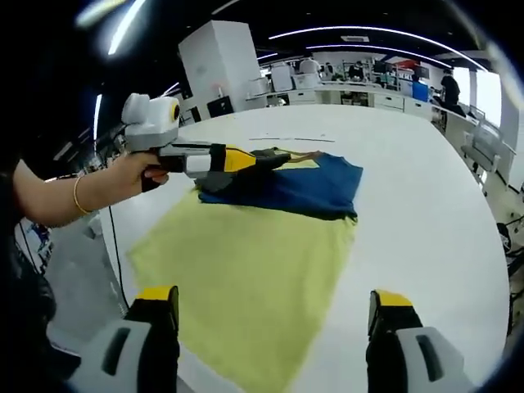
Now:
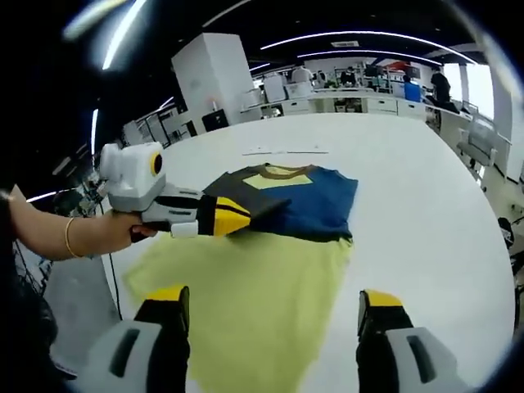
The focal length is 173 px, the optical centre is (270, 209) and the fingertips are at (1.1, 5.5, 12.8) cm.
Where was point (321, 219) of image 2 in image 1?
[328, 199]
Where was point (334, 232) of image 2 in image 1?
[340, 211]
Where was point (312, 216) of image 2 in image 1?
[319, 196]
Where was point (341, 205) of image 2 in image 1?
[347, 189]
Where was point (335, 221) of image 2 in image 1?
[341, 201]
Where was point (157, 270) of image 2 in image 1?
[164, 245]
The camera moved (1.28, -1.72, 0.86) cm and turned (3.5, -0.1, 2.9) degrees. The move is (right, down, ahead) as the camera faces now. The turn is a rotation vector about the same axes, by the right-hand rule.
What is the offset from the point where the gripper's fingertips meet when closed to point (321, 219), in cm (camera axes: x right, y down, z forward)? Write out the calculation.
Match in image 1: (328, 199)
Lens distortion: small
Corrected for the turn = (328, 199) rotated by (-3.5, 0.1, -2.9) degrees = (328, 207)
Disparity in y = 207 - 219 = -12 px
Pixels from centre = 207 - 209 = -2 px
Depth = (focal length * move down - pixels from centre * move ahead) / disparity = (173 * (-1.72) - (-2) * 0.86) / (-12) = (-297.56 - (-1.72)) / (-12) = -295.84 / (-12) = 24.7 cm
Right of the camera = (x - centre x) * depth / focal length = (321 - 270) * 24.7 / 173 = 7.3 cm
Down from the camera = (y - centre y) * depth / focal length = (219 - 209) * 24.7 / 173 = 1.4 cm
Offset = (right, down, depth) - fingertips = (7.3, 1.4, 24.7) - (1.1, 5.5, 12.8) = (6.2, -4.1, 11.9) cm
Between the fingers? no
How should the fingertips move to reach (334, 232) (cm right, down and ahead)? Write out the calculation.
Match in image 1: (340, 211)
Lens distortion: too large to triangulate
Estimated depth: about 21.4 cm
Right of the camera: about 8.3 cm
Down from the camera: about 3.0 cm
Offset = (right, down, depth) - fingertips = (8.3, 3.0, 21.4) - (1.1, 5.5, 12.8) = (7.2, -2.5, 8.6) cm
Between the fingers? no
